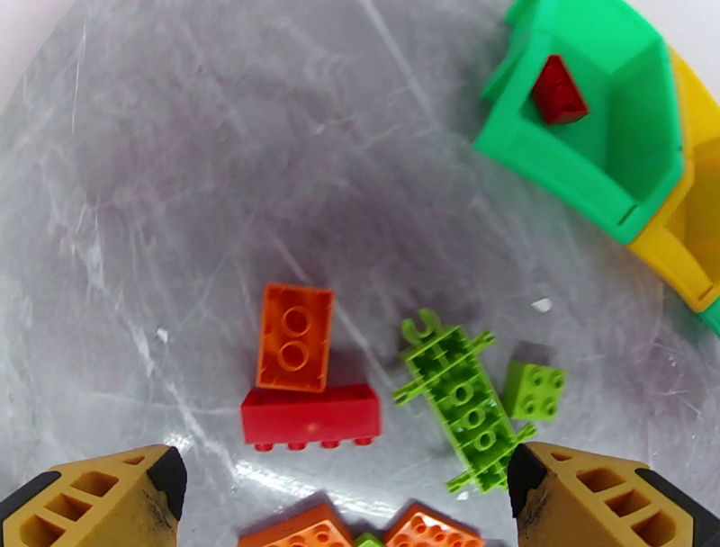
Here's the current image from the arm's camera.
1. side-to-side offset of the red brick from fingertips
left by 0.8 inches
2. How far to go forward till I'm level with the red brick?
2.3 inches
